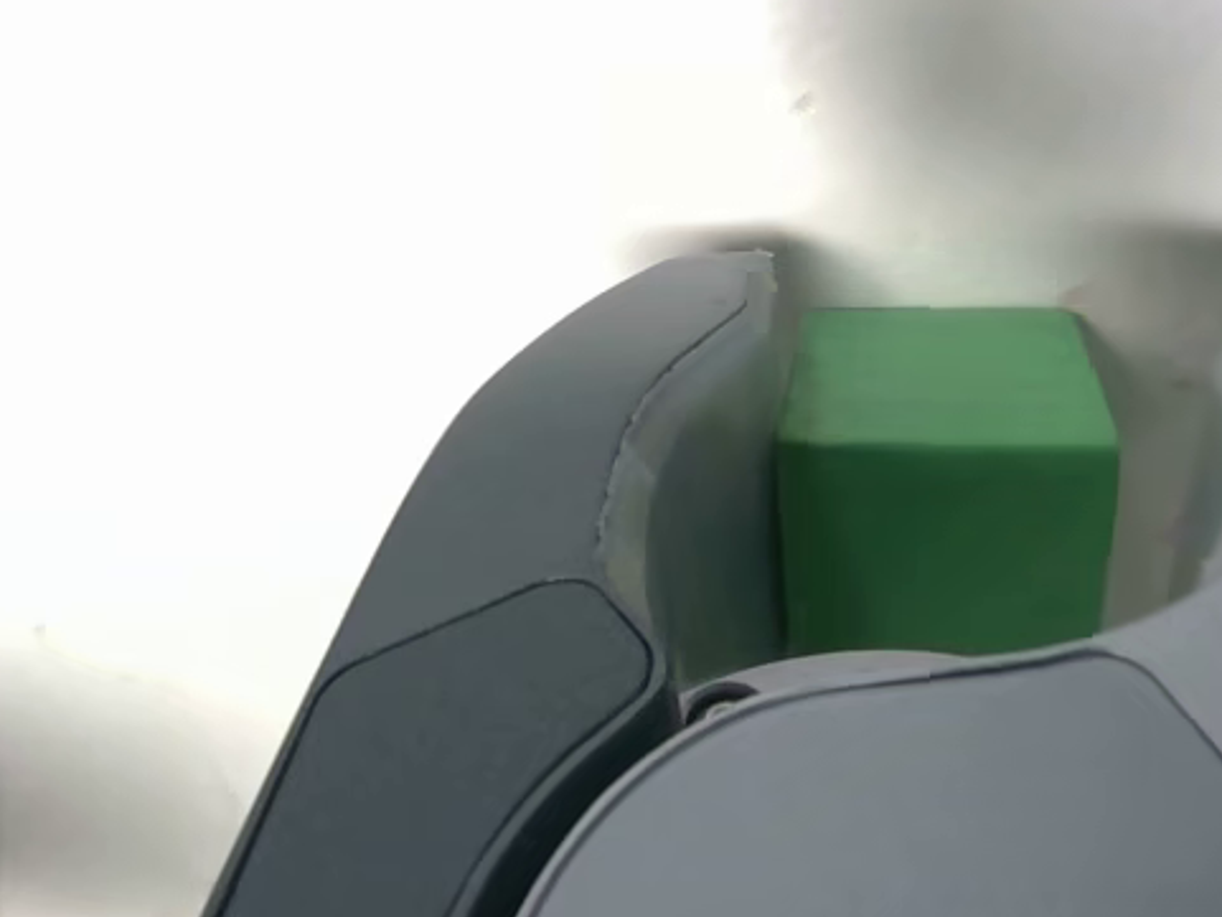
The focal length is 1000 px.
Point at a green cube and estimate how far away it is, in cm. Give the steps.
Location: (943, 481)
Opposite edges: (778, 481), (1116, 481)
Size in the image = 1116 - 778 = 338 px
Physical size ≈ 4.0 cm
Distance = focal length · physical size / size in the image = 1000 · 4.0 / 338 = 11.8 cm
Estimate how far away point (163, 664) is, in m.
0.212
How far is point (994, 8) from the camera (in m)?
0.130
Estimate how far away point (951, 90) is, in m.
0.136
